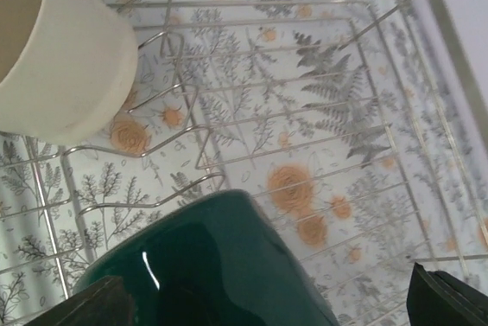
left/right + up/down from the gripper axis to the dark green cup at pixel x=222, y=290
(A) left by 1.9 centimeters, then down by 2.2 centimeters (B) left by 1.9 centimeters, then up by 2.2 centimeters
A

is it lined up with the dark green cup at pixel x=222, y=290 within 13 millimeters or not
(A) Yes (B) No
B

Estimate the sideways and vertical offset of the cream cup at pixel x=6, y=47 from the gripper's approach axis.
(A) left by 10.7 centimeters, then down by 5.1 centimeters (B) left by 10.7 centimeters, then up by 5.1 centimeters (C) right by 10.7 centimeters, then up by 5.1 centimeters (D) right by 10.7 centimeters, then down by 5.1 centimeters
B

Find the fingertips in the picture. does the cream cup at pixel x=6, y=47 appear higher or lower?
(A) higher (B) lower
A

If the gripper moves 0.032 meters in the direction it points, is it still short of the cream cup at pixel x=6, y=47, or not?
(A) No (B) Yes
B

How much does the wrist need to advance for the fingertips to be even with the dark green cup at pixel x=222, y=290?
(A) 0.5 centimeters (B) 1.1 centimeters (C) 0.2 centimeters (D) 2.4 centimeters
D

